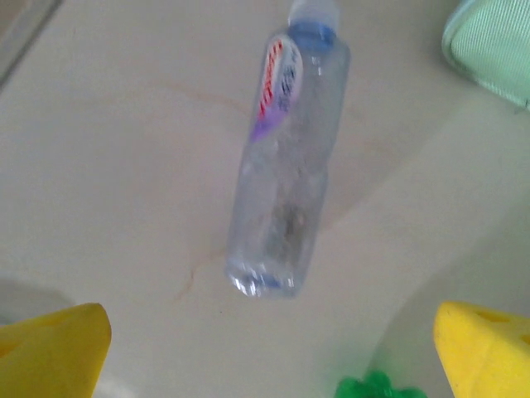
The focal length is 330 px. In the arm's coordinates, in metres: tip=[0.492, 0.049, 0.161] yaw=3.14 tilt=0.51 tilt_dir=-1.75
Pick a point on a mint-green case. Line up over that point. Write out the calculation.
Mint-green case: at (493, 45)
Spot straight below the gripper: (255, 269)
Offset right in the picture ≈ 0.153 m
Offset up in the picture ≈ 0.135 m
Picture right, in the arm's axes = (cos(yaw), sin(yaw)) = (cos(3.14), sin(3.14)) = (-1.000, 0.002)
Picture up, in the arm's axes = (-sin(yaw), cos(yaw)) = (-0.002, -1.000)
Move = offset right × picture right + offset up × picture up = 0.153 × (-1.000, 0.002) + 0.135 × (-0.002, -1.000) = (-0.153, -0.135) m
Goal = tip + move = (0.492, 0.049) + (-0.153, -0.135) = (0.339, -0.086) m
Distance to move = √((-0.153)² + (-0.135)²) = 0.204 m
Lined up to begin with (within 0.02 m)? 0.204 ≥ 0.02, so no
